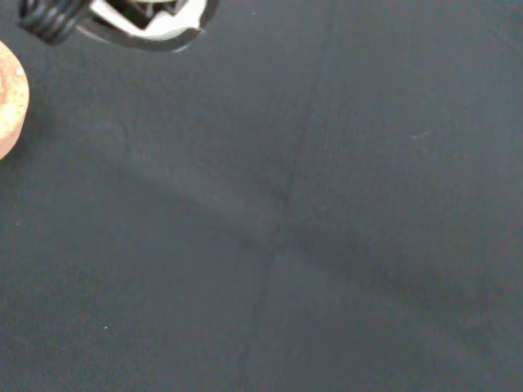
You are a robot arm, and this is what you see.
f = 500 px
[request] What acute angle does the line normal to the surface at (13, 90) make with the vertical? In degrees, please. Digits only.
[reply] 12
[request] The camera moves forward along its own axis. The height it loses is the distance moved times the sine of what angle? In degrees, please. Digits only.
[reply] 52
